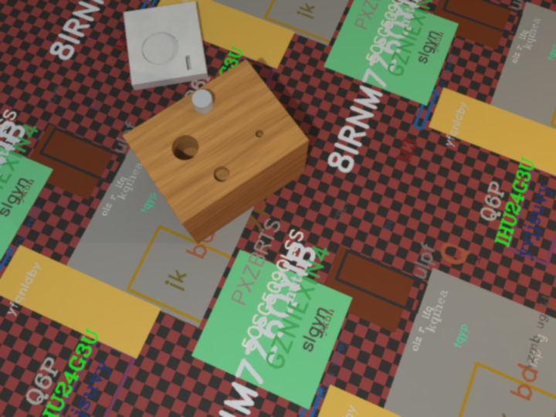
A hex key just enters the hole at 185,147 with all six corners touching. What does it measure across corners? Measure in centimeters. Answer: 2.1
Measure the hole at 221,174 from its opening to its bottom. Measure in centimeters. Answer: 0.8
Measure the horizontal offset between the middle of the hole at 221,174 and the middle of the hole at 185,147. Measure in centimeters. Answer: 3.6
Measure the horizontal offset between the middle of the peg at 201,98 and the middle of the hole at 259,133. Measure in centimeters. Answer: 5.0
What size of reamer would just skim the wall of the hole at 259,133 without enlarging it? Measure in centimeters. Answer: 0.6
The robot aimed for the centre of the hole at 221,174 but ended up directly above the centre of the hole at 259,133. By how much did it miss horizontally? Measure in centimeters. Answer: 4.4
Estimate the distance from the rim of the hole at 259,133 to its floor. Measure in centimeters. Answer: 0.6
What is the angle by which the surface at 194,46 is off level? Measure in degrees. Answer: 0
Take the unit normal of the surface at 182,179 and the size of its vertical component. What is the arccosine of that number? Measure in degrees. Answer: 0
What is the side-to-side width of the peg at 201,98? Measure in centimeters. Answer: 1.5
